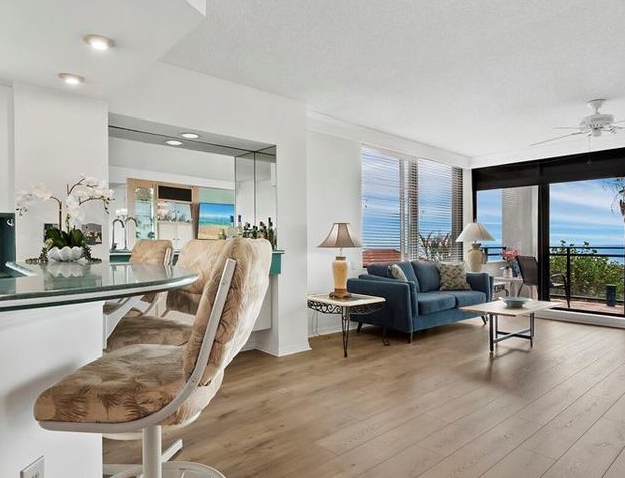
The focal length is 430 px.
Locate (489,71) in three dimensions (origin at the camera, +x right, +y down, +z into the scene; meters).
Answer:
(1.52, -1.44, 3.58)

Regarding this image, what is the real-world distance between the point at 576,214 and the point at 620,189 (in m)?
0.69

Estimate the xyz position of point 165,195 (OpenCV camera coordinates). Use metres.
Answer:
(-1.30, -0.39, 3.86)

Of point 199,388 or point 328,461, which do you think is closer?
point 199,388

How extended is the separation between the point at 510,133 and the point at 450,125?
920 millimetres

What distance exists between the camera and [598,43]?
3010 millimetres

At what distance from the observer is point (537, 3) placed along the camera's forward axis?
99.7 inches

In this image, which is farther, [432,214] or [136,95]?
[432,214]

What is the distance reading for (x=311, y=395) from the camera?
10.1ft

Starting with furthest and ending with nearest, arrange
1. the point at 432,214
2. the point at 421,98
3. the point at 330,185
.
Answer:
the point at 432,214 > the point at 330,185 > the point at 421,98

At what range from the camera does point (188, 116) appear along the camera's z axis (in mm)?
3671

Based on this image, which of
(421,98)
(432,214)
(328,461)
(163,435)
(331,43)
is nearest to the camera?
(328,461)

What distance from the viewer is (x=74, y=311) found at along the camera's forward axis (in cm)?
143

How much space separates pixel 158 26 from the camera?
6.91 feet

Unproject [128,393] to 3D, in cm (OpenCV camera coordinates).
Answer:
(-46, 38, 109)

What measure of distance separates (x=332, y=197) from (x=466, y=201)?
307cm

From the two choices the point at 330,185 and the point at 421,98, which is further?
the point at 330,185

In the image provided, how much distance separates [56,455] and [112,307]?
2.25 ft

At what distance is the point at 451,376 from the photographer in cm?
347

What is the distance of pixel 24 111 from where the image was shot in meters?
2.84

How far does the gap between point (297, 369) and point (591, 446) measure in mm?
2225

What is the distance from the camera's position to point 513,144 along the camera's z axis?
20.0 feet

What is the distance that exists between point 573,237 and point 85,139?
6443mm
